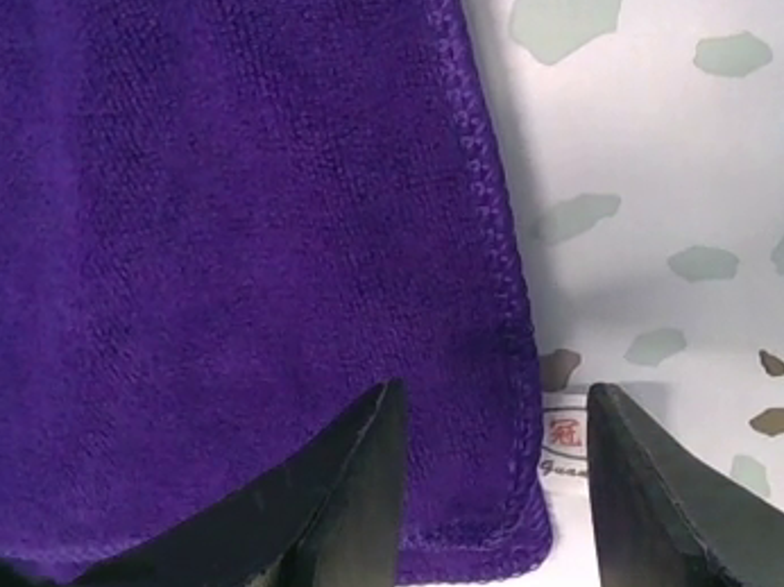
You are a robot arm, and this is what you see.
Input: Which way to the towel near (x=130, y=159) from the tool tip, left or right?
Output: That's left.
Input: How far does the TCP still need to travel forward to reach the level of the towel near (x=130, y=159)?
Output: Looks like 1.6 inches.
